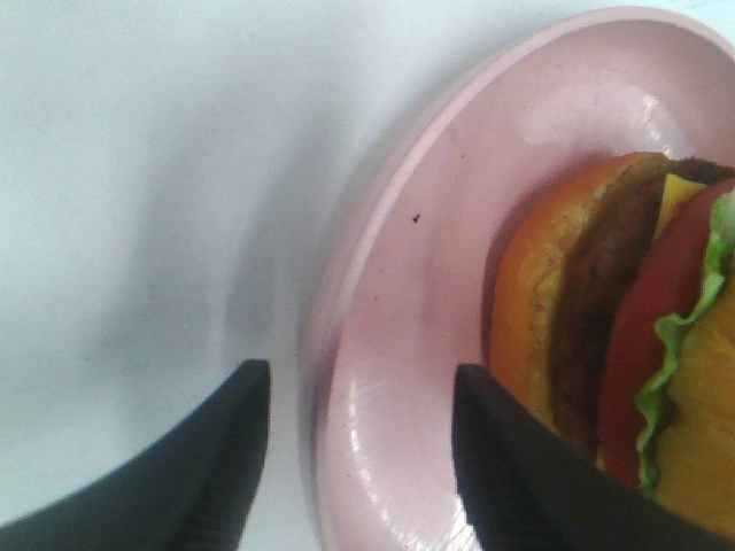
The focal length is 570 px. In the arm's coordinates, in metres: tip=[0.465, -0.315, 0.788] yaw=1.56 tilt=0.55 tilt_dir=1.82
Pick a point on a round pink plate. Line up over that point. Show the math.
Round pink plate: at (402, 346)
Where the gripper would land: (323, 366)
Offset right in the image ≈ 0.024 m
Offset up in the image ≈ -0.001 m
Image right, in the arm's axes = (cos(yaw), sin(yaw)) = (cos(1.56), sin(1.56)) = (0.011, 1.000)
Image up, in the arm's axes = (-sin(yaw), cos(yaw)) = (-1.000, 0.011)
Move = offset right × image right + offset up × image up = 0.024 × (0.011, 1.000) + (-0.001) × (-1.000, 0.011) = (0.001, 0.024) m
Target = tip + move = (0.465, -0.315) + (0.001, 0.024) = (0.466, -0.291) m
Distance to move = √(0.001² + 0.024²) = 0.024 m
Lined up to begin with (within 0.02 m)? 0.024 ≥ 0.02, so no
